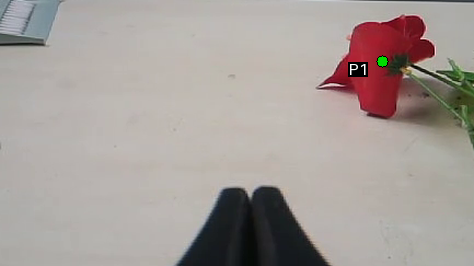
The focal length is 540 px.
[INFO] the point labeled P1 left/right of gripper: right
